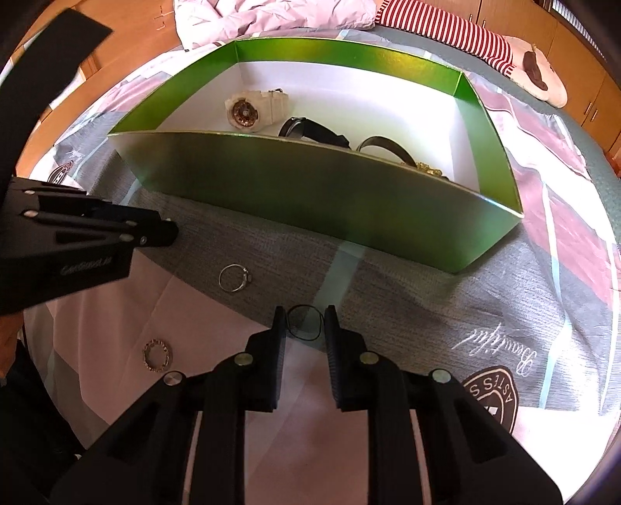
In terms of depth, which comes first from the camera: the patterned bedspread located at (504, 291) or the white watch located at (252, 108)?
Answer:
The patterned bedspread is closer.
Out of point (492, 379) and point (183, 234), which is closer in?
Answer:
Point (492, 379), it seems.
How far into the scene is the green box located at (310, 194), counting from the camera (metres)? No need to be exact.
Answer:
Somewhere near 0.12 meters.
